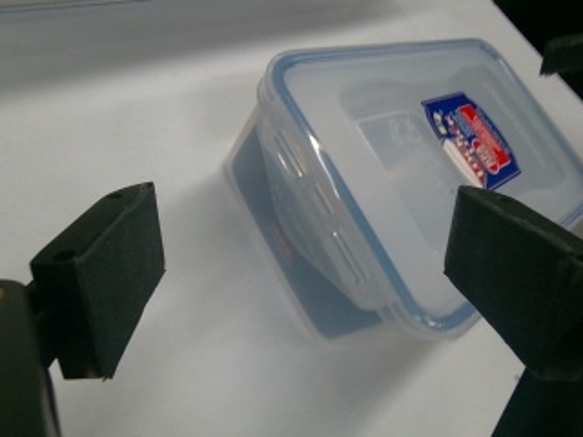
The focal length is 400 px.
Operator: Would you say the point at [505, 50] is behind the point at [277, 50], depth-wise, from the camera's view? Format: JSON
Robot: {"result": true}
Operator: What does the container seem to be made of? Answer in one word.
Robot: Plastic
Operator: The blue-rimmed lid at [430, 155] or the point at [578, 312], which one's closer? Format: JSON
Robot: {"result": "point at [578, 312]"}
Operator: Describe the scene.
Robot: A clear food container with a lid sits tilted in the view on a pale, smooth surface. A colourful label is stuck on its lid. Dark gripper fingers reach in from the left and right edges.
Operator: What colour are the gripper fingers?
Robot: The gripper fingers are black.
